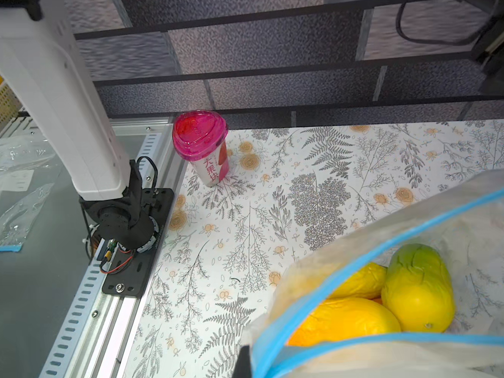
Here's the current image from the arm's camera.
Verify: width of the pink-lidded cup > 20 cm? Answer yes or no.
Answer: No.
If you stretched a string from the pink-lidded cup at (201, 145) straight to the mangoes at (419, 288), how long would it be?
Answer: 33.9 cm.
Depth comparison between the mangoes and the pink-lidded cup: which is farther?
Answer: The pink-lidded cup.
